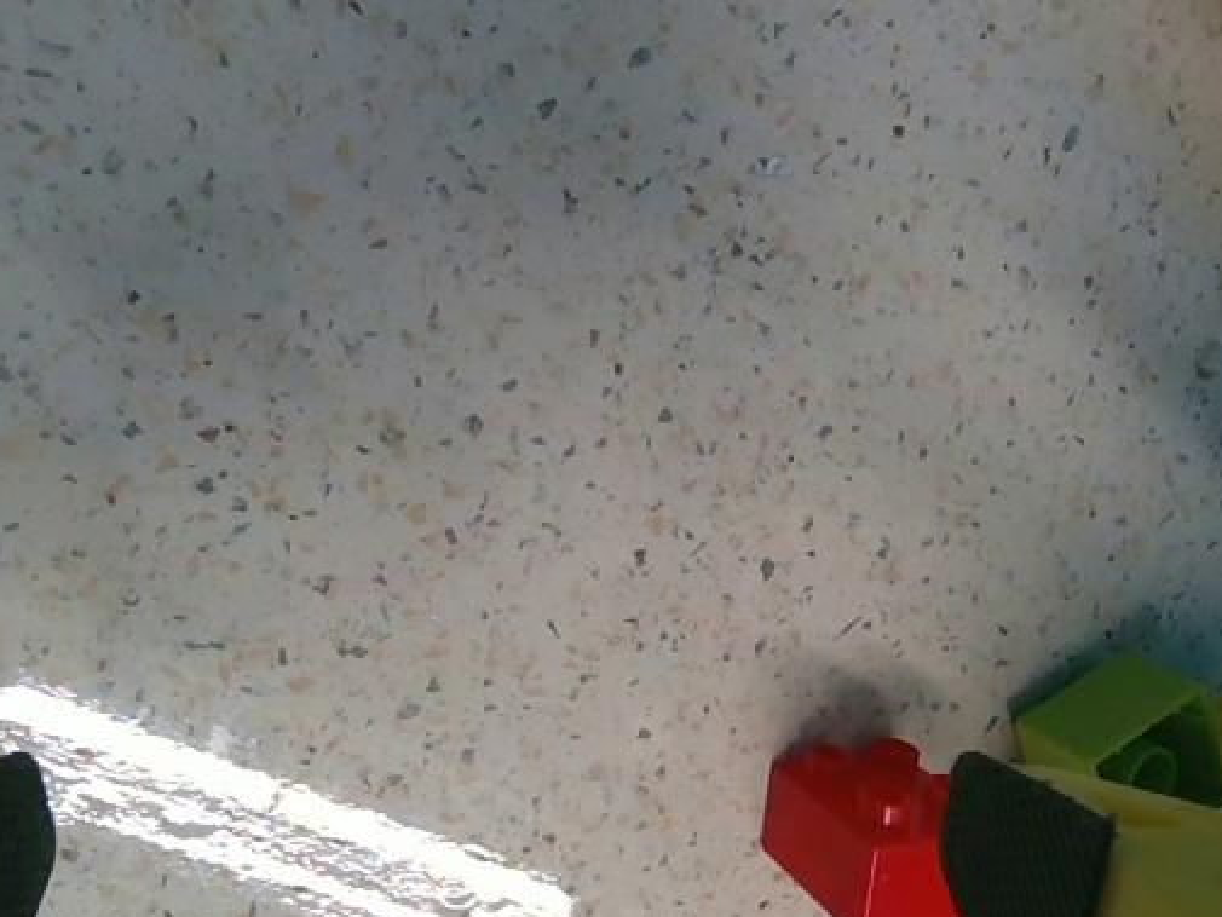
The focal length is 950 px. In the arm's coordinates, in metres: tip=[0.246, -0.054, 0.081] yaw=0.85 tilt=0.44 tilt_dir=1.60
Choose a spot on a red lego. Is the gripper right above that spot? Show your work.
Red lego: pixel (852, 816)
Going straight down, the gripper lands at: (361, 596)
Error right in the image ≈ 0.085 m
Error up in the image ≈ -0.044 m
Image right, in the arm's axes = (cos(yaw), sin(yaw)) = (cos(0.85), sin(0.85)) = (0.660, 0.751)
Image up, in the arm's axes = (-sin(yaw), cos(yaw)) = (-0.751, 0.660)
Move = error right · image right + error up · image up = 0.085 · (0.660, 0.751) + (-0.044) · (-0.751, 0.660) = (0.089, 0.035) m
Target = tip + move = (0.246, -0.054) + (0.089, 0.035) = (0.335, -0.019) m
Length of the move = √(0.089² + 0.035²) = 0.096 m
Lined up (within 0.02 m)? 0.096 ≥ 0.02, so no
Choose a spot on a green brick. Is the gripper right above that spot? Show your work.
Green brick: pixel (1131, 724)
Going straight down, the gripper lands at: (361, 596)
Error right in the image ≈ 0.159 m
Error up in the image ≈ -0.039 m
Image right, in the arm's axes = (cos(yaw), sin(yaw)) = (cos(0.85), sin(0.85)) = (0.660, 0.751)
Image up, in the arm's axes = (-sin(yaw), cos(yaw)) = (-0.751, 0.660)
Move = error right · image right + error up · image up = 0.159 · (0.660, 0.751) + (-0.039) · (-0.751, 0.660) = (0.134, 0.094) m
Target = tip + move = (0.246, -0.054) + (0.134, 0.094) = (0.380, 0.040) m
Length of the move = √(0.134² + 0.094²) = 0.164 m
Lined up (within 0.02 m)? 0.164 ≥ 0.02, so no
